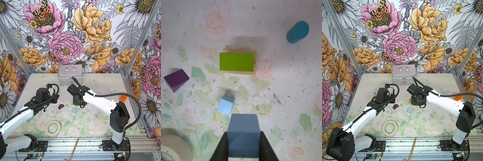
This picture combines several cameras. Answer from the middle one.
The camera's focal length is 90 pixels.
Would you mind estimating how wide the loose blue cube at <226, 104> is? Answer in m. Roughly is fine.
0.03m.
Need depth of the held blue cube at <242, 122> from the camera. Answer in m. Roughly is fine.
0.09m.
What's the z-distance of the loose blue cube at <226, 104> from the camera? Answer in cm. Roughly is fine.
20cm.
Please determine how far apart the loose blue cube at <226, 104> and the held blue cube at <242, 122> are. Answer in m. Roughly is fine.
0.11m.
